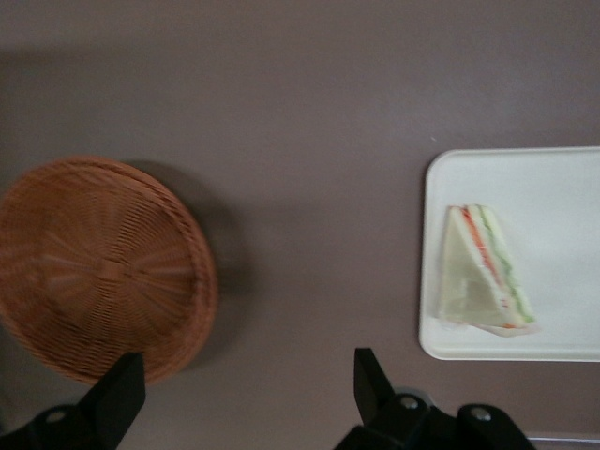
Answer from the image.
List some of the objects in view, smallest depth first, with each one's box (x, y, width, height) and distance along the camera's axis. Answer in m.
- white tray: [420, 147, 180, 214], 0.422 m
- wrapped sandwich: [439, 204, 98, 133], 0.444 m
- brown wicker basket: [0, 157, 218, 226], 0.475 m

